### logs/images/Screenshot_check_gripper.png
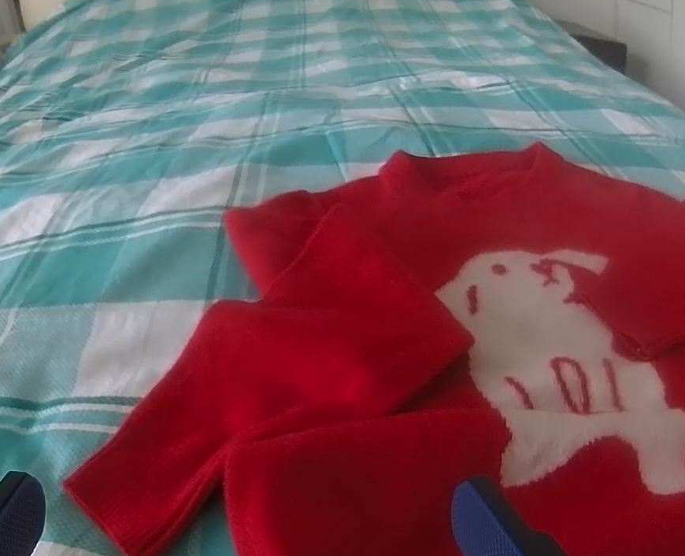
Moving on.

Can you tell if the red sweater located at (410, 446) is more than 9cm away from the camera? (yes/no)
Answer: yes
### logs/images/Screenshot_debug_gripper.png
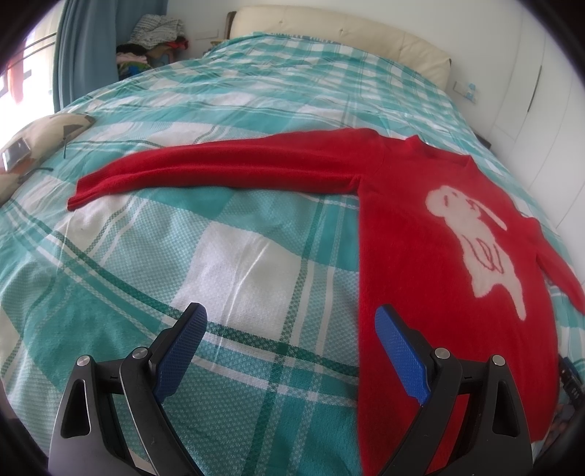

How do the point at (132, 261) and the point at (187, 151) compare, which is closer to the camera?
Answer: the point at (132, 261)
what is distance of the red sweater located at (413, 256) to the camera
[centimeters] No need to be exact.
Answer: around 17cm
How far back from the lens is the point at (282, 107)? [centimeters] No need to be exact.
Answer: around 34cm
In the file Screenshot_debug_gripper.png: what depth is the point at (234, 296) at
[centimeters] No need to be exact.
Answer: around 13cm
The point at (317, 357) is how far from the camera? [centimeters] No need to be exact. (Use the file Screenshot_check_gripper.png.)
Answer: around 23cm
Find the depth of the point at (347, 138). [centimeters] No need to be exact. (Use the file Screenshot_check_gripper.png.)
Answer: around 47cm
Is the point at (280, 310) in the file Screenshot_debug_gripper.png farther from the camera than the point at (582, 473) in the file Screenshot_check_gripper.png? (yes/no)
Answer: no
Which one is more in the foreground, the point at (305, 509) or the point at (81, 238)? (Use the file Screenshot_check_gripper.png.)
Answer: the point at (305, 509)
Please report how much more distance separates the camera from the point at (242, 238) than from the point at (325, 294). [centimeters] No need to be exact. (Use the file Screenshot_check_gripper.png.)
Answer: around 5cm
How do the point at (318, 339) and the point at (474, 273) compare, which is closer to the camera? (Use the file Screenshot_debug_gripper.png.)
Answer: the point at (318, 339)
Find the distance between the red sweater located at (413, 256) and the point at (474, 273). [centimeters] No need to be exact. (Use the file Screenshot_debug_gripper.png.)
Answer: around 8cm
